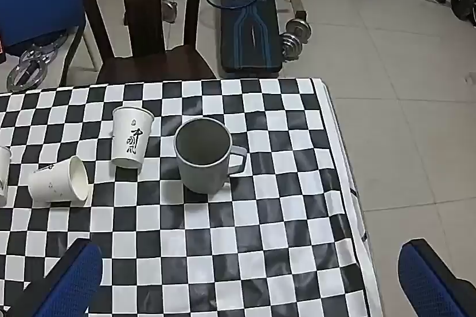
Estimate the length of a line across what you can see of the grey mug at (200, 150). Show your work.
Physical size: about 8.7 cm
Edge pixels: (179, 128), (227, 179)
Size in pixels = sqrt((227 - 179)^2 + (179 - 128)^2) = 70 px
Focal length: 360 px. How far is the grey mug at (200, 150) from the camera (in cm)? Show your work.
Depth = focal length * physical size / size in pixels = 360 * 8.7 / 70 = 44.7 cm
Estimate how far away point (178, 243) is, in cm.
40.8
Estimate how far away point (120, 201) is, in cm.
42.7
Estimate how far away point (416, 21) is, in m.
2.241
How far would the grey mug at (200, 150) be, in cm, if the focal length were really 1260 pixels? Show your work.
Depth = focal length * physical size / size in pixels = 1260 * 8.7 / 70 = 156.6 cm
